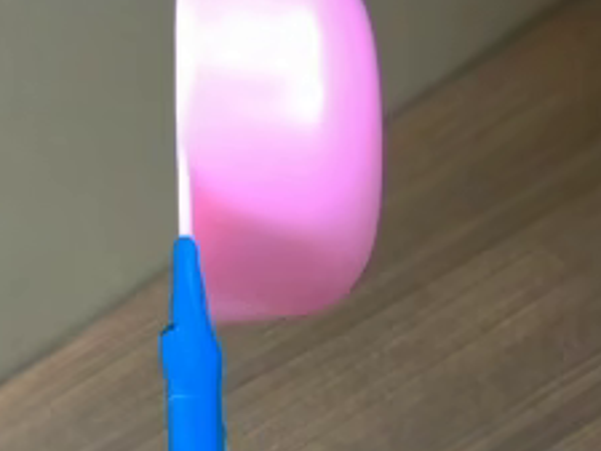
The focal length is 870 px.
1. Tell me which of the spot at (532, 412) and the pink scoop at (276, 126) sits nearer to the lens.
pink scoop at (276, 126)
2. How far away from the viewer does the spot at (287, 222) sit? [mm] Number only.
137
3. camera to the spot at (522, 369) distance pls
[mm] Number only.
476
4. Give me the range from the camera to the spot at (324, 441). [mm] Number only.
484
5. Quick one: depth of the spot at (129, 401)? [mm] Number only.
537
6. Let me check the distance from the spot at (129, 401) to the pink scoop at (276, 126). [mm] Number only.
436
